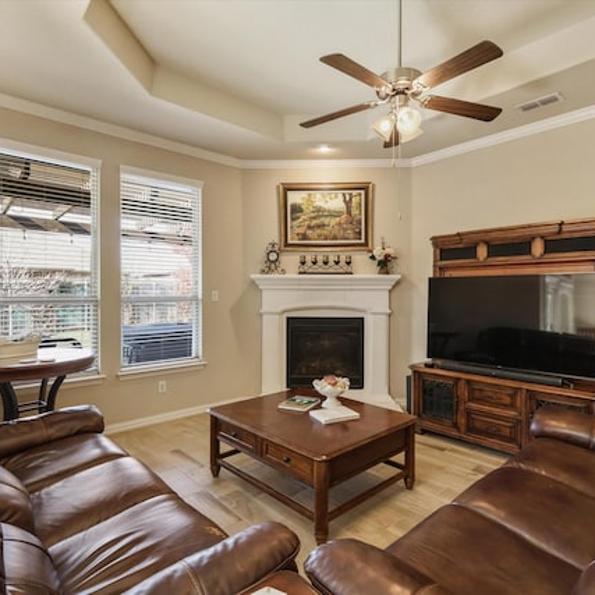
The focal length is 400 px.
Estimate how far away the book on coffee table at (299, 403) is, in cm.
276.2
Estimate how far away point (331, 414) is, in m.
2.527
